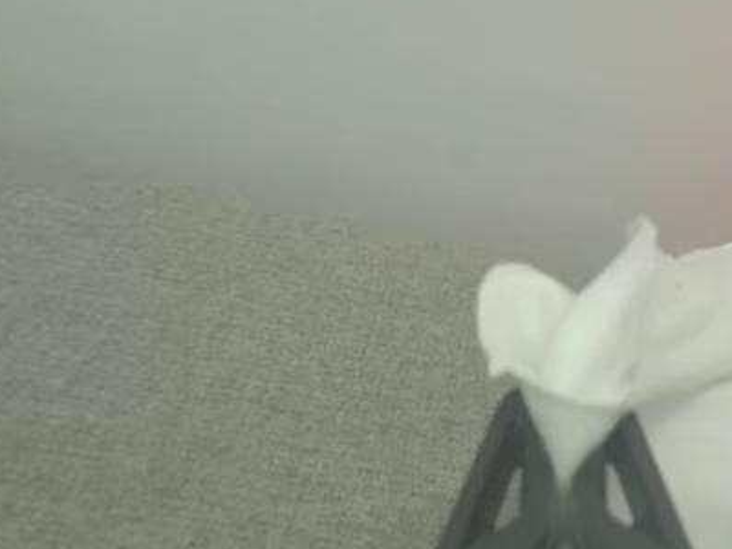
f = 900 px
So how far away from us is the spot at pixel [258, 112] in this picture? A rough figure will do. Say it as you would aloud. forty-five centimetres
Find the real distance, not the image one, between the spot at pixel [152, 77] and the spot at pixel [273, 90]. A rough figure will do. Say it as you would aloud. six centimetres
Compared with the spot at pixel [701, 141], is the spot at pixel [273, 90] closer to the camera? no
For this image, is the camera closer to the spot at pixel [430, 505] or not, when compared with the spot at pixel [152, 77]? yes
